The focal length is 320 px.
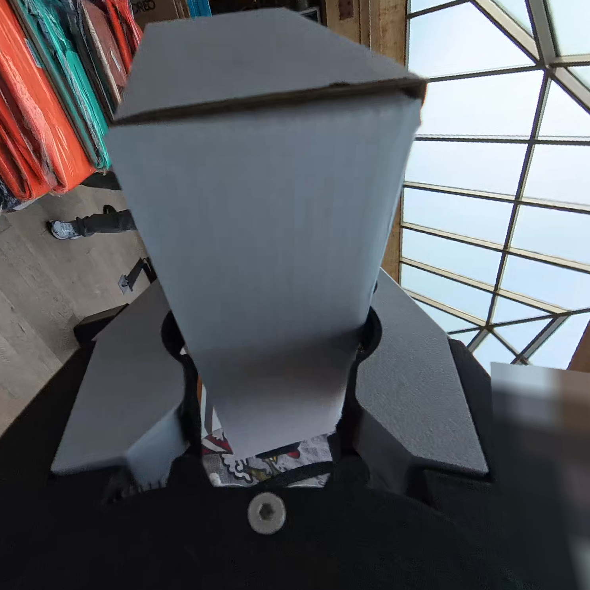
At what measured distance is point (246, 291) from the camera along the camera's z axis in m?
0.07

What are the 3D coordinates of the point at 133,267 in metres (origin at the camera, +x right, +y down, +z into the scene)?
(-1.575, -0.266, 2.982)

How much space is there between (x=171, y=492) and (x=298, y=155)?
0.06 meters

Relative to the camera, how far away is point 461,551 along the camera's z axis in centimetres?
4.8

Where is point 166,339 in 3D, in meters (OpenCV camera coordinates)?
(-0.037, 0.013, 0.090)

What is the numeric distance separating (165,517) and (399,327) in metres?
0.07

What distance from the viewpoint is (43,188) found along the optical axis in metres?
0.64

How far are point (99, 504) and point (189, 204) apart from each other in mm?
54

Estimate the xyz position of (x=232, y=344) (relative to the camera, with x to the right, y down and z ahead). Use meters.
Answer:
(-0.018, 0.014, 0.088)

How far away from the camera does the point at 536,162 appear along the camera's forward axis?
182.65 inches

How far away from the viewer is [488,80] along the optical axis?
4.54 meters

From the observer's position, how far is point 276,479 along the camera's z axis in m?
0.30

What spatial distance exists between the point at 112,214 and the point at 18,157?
74.50 inches

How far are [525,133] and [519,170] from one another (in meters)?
0.50

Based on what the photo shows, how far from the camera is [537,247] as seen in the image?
16.877 ft

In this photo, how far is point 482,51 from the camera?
4.42 meters

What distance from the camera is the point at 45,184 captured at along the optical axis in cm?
64.2

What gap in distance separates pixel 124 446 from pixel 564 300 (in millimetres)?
6582
